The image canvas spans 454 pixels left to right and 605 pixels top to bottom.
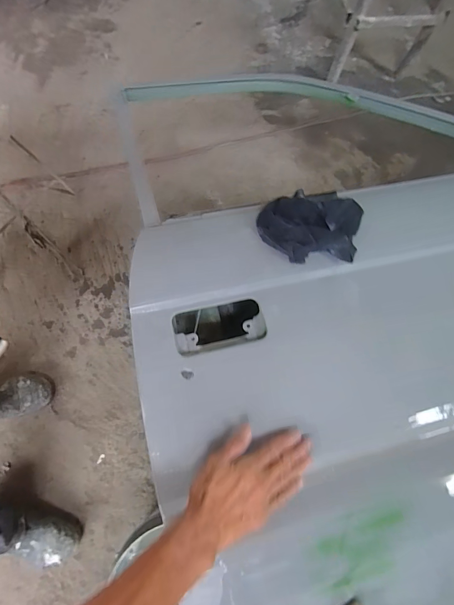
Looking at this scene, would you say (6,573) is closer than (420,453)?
No

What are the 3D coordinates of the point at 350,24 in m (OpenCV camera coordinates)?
(0.497, -1.119, 1.322)

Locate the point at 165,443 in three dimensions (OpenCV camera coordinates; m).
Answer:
(-0.083, 0.192, 0.446)

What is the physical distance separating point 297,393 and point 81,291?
893 mm

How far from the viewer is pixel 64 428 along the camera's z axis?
3.243ft

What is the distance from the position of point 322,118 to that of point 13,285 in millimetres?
1396

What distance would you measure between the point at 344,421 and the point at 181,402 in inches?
9.45

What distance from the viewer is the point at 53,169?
4.019 feet

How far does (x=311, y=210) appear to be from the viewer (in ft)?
1.73

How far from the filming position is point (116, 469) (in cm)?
96.3

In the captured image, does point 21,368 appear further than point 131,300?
Yes

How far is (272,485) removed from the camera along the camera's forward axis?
41.8 centimetres

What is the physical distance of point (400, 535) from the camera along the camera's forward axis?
0.45 metres

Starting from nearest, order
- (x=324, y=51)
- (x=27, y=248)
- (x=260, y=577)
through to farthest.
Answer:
(x=260, y=577) → (x=27, y=248) → (x=324, y=51)

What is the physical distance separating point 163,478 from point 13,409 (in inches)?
29.12

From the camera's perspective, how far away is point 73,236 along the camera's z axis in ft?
3.92

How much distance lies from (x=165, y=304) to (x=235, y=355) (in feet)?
0.43

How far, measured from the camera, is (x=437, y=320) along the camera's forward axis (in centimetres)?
52.7

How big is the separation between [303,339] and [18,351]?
3.180 feet

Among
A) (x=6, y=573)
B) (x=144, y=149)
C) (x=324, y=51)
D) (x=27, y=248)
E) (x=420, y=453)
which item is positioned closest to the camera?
(x=420, y=453)

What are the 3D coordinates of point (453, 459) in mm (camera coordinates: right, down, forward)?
(330, 230, 479)

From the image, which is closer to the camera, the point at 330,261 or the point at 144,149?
the point at 330,261

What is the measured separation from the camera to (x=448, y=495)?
464 millimetres
